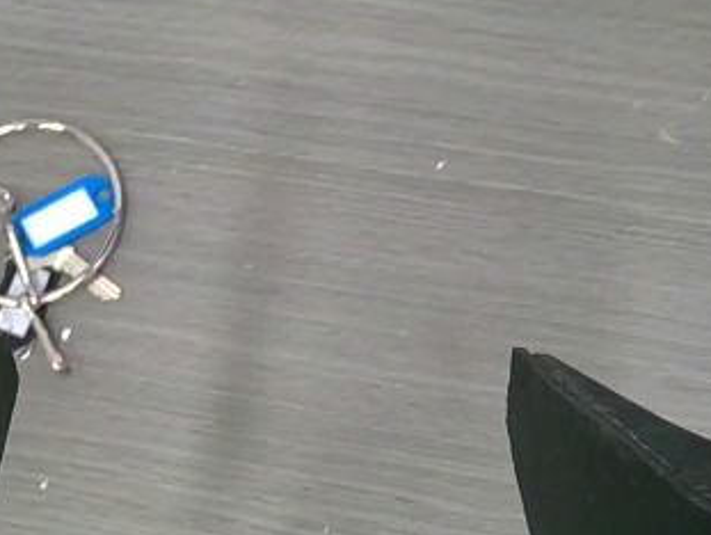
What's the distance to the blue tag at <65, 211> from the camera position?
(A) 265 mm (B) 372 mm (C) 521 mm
B
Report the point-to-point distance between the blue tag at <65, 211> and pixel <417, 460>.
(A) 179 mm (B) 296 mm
A
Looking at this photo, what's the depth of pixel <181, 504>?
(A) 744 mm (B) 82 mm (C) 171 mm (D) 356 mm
D
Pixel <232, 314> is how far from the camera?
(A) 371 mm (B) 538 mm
A
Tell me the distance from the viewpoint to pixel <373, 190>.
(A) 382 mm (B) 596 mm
A
